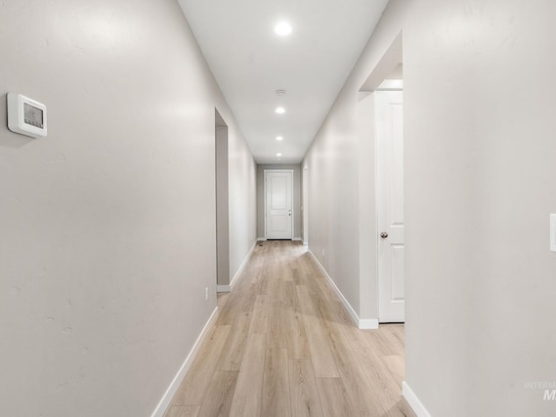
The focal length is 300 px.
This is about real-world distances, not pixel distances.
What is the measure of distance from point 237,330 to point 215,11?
2573mm

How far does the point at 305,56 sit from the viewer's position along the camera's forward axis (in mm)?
2641

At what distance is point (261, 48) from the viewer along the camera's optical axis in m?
2.51

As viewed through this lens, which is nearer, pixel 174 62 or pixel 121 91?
pixel 121 91

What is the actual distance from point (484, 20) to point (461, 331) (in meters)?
1.19

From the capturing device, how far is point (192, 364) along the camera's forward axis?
214 cm

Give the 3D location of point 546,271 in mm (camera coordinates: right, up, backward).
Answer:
(755, -178, -819)

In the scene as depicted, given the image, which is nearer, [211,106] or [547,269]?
[547,269]

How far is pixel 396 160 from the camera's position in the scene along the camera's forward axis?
2.83 meters

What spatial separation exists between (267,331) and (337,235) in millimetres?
1592

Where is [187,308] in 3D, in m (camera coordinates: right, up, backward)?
(-0.65, -0.71, -2.12)

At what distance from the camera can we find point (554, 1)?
0.78 meters

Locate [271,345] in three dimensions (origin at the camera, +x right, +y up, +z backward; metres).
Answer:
(-0.05, -1.12, -2.43)

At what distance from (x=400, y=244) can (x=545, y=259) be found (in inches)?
79.9

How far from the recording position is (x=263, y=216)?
947 cm

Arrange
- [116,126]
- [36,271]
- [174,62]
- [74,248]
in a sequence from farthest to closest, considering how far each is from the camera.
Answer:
1. [174,62]
2. [116,126]
3. [74,248]
4. [36,271]

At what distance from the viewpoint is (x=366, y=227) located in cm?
273

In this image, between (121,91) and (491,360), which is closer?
(491,360)

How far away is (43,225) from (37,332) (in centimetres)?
29

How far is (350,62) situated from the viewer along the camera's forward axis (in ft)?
9.09

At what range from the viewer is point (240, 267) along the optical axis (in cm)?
508

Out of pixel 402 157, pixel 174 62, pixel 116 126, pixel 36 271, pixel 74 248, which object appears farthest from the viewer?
pixel 402 157

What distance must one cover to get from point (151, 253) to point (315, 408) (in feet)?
4.10
